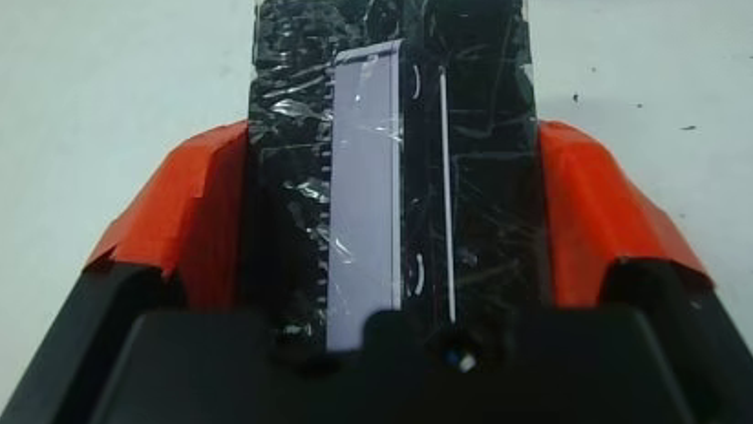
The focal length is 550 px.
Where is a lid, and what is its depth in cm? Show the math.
Pixel: (390, 97)
Edge pixels: (248, 175), (540, 159)
Size in the image = √((540 - 248)² + (175 - 159)²) = 292 px
Actual size ≈ 5.9 cm
Depth = focal length · actual size / size in the image = 550 · 5.9 / 292 = 11.1 cm
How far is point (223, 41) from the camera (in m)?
0.224
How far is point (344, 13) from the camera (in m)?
0.124
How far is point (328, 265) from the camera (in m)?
0.104
